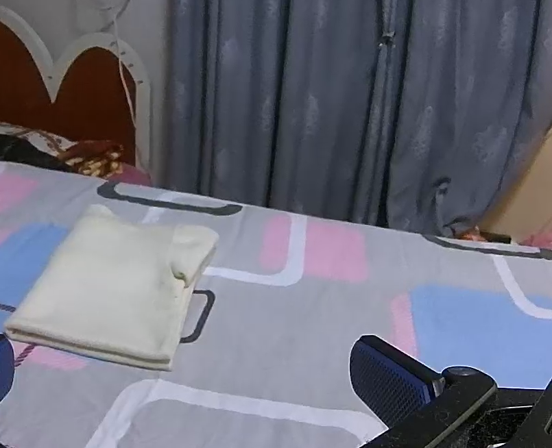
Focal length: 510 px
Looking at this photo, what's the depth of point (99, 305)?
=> 53 cm
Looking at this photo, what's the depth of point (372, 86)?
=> 161 cm
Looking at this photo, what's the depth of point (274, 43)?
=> 156 cm
